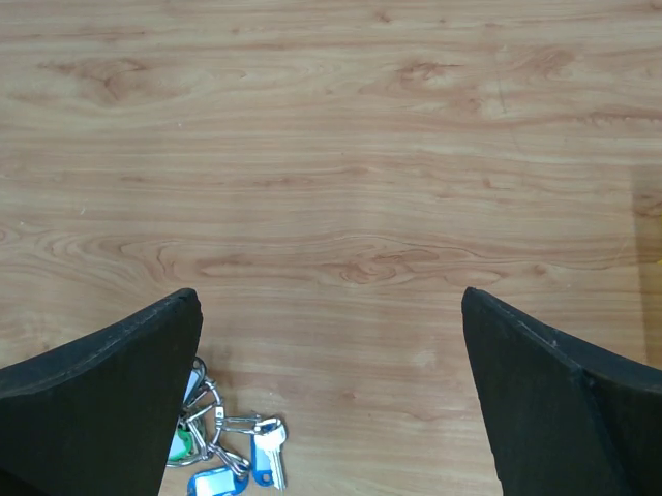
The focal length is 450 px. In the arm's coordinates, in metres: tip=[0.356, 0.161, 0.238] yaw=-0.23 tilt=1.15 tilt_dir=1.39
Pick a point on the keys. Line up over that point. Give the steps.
Keys: at (262, 460)
Where the gripper would land: (363, 339)
Error right in the picture ≈ -0.082 m
Error up in the picture ≈ -0.092 m
Picture right, in the arm's axes = (cos(yaw), sin(yaw)) = (cos(-0.23), sin(-0.23)) = (0.974, -0.228)
Picture up, in the arm's axes = (-sin(yaw), cos(yaw)) = (0.228, 0.974)
Move = error right × picture right + error up × picture up = -0.082 × (0.974, -0.228) + (-0.092) × (0.228, 0.974) = (-0.101, -0.071) m
Goal = tip + move = (0.356, 0.161) + (-0.101, -0.071) = (0.255, 0.090) m
Length of the move = √((-0.101)² + (-0.071)²) = 0.123 m
Lined up to begin with (within 0.02 m)? 0.123 ≥ 0.02, so no
